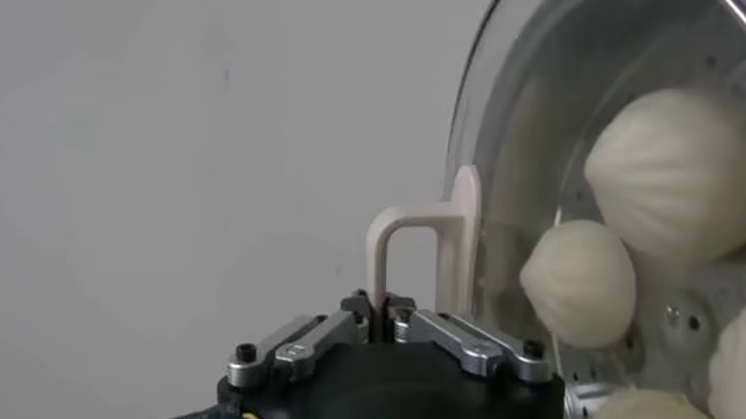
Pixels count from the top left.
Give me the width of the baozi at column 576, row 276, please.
Approx. 6.3 centimeters

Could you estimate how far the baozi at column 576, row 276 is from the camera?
Approx. 25.5 centimeters

